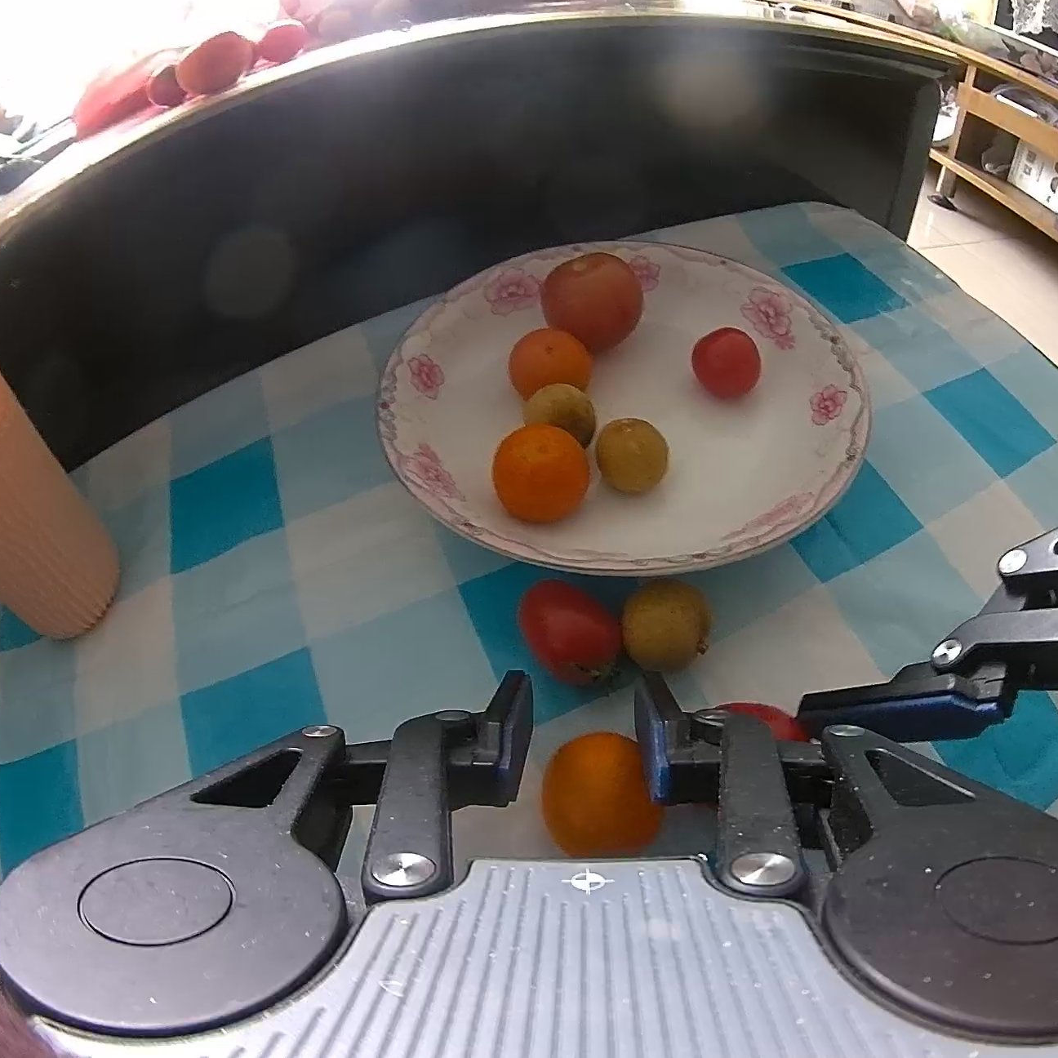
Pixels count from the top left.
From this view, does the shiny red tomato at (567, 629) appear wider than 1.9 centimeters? Yes
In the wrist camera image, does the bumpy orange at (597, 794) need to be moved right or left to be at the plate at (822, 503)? Right
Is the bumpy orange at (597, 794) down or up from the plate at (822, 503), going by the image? Down
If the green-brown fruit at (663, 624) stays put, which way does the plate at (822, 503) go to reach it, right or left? Left
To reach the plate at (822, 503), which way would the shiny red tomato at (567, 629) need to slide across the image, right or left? Right
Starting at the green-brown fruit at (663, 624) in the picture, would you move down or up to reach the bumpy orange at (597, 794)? Down
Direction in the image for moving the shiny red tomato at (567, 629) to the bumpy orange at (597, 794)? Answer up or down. Down
